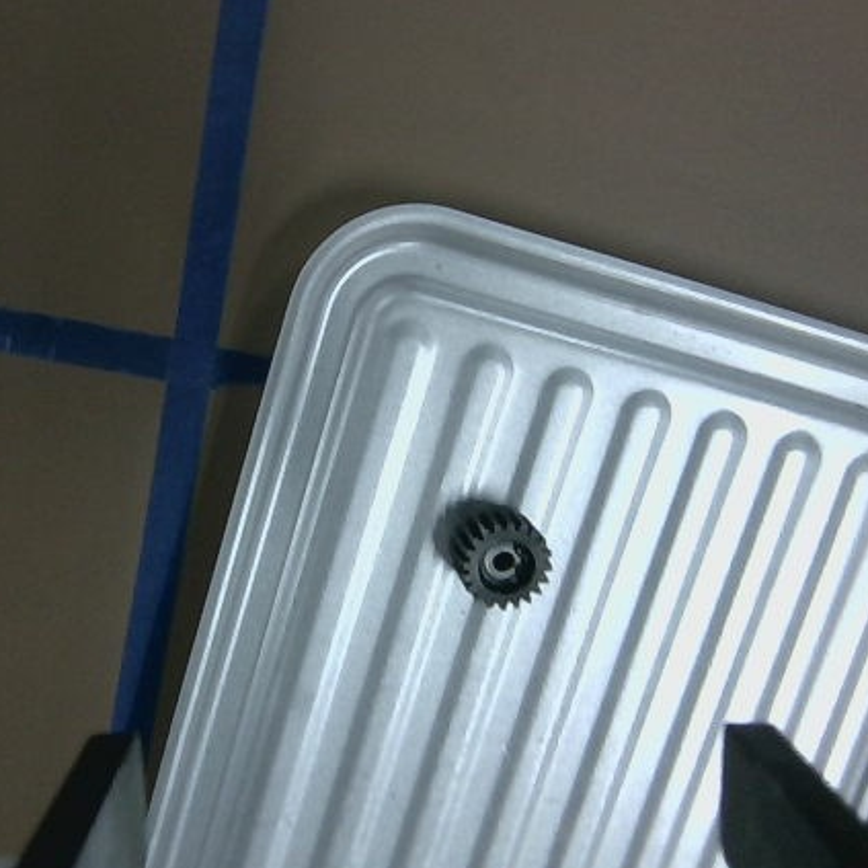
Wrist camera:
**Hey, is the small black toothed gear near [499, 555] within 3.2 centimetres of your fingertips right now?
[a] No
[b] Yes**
[a] No

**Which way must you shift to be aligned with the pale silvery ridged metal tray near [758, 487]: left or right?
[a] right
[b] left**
[a] right

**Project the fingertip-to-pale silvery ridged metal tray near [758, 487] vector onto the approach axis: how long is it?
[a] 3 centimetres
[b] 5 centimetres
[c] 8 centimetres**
[c] 8 centimetres

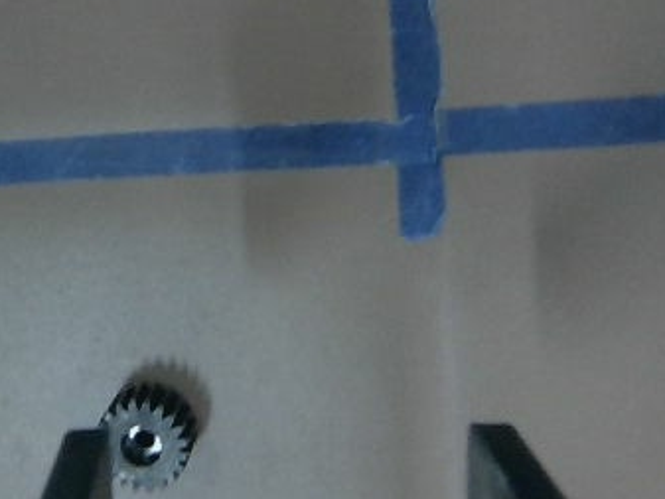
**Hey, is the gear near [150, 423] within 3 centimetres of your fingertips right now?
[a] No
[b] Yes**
[a] No

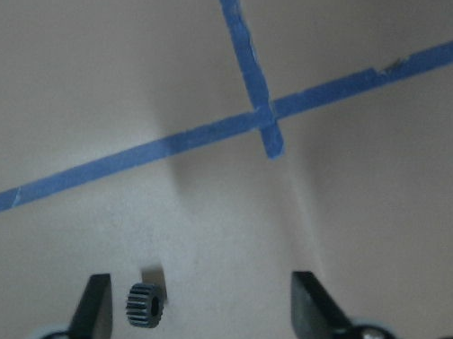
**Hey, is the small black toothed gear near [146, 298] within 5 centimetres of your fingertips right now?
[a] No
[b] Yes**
[a] No

